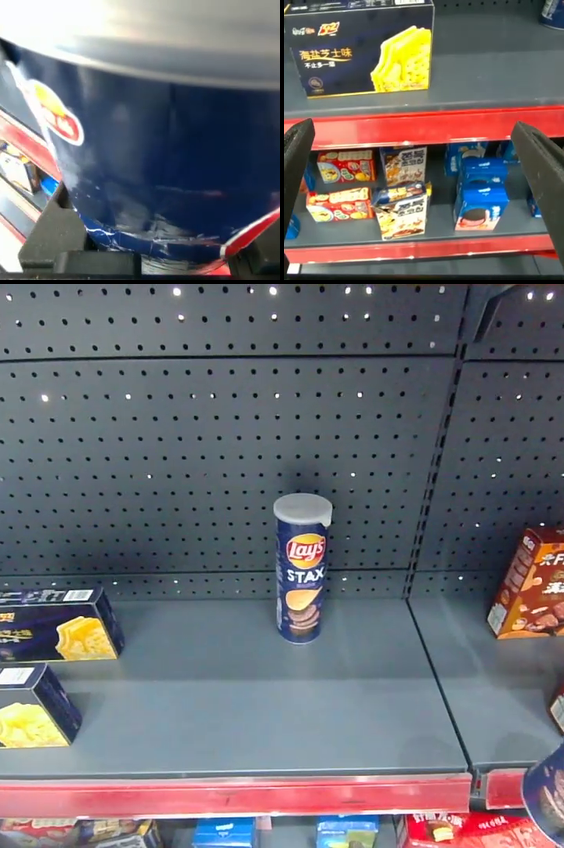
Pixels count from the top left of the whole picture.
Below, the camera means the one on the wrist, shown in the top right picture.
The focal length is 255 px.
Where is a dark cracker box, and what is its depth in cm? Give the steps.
Pixel: (365, 47)
Endpoints: (290, 48), (431, 48)
Size in the image = 431 − 290 = 141 px
Real size ≈ 15.5 cm
Depth = focal length × real size ÷ size in the image = 255 × 15.5 ÷ 141 = 28.0 cm
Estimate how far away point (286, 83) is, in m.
0.336
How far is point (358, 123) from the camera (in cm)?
27.6
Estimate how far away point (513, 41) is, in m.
0.369
